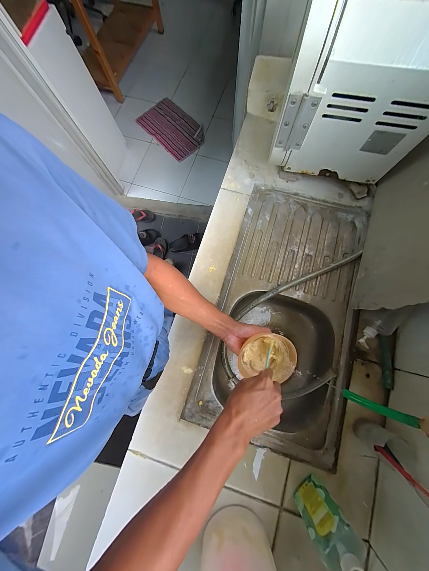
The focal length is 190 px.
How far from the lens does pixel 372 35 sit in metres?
0.33

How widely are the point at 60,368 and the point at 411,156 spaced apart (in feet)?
2.80

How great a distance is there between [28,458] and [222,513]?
19.40 inches

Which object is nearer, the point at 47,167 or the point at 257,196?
the point at 47,167

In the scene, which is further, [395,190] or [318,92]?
[395,190]

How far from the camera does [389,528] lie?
0.40 metres

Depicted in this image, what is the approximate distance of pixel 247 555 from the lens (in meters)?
0.35

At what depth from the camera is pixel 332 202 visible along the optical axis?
60.5 cm

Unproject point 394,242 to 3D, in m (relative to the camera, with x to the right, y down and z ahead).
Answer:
(0.465, -0.111, 0.479)

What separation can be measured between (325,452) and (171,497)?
44.3 cm

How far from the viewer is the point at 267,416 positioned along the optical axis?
0.964 ft

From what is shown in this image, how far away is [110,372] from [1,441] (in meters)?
0.12

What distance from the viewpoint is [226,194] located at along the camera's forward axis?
24.34 inches

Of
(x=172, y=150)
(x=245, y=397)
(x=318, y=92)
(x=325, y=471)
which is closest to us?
(x=245, y=397)

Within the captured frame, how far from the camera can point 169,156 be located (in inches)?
60.83

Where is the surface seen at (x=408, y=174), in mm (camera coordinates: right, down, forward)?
(523, -300, 498)

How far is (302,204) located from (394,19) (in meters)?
0.35

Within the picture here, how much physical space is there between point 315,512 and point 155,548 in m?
0.37

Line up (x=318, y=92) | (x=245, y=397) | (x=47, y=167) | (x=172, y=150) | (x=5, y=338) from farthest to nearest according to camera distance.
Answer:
(x=172, y=150)
(x=318, y=92)
(x=245, y=397)
(x=47, y=167)
(x=5, y=338)

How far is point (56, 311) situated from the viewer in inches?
6.93

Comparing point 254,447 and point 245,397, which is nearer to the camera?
point 245,397

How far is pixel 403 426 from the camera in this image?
1.371 feet

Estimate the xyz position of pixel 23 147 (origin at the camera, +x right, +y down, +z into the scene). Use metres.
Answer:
(-0.165, -0.120, 0.160)
